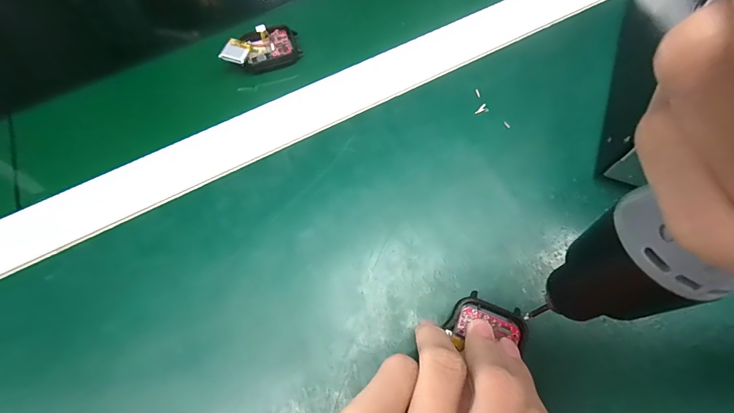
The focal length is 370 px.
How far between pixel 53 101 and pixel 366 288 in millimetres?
837

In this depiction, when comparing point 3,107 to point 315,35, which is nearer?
point 315,35

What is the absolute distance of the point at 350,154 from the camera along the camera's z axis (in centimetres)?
24.4

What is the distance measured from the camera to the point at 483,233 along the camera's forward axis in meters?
0.21

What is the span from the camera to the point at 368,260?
8.53 inches

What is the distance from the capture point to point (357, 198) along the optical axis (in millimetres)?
231

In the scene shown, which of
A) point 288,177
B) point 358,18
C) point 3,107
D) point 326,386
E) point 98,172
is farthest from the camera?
point 98,172

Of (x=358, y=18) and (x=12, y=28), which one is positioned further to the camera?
(x=12, y=28)

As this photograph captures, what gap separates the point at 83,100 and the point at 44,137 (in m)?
0.11

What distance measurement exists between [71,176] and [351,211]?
0.81 meters

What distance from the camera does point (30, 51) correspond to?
2.228 feet

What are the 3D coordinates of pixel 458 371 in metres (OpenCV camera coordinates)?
(0.034, 0.061, 0.136)

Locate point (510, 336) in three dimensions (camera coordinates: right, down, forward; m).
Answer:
(0.071, 0.064, 0.182)

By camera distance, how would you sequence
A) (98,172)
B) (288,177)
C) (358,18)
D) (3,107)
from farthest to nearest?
(98,172) > (3,107) > (358,18) > (288,177)

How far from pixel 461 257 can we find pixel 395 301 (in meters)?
0.05

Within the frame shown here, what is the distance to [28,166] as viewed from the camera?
68.4 cm

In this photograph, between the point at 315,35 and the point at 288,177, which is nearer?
the point at 288,177

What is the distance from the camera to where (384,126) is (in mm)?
254

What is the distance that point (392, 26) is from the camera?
494mm

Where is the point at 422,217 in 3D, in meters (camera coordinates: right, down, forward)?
(0.034, 0.007, 0.223)

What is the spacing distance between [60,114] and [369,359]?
86.4cm

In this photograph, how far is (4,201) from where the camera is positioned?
2.110 ft
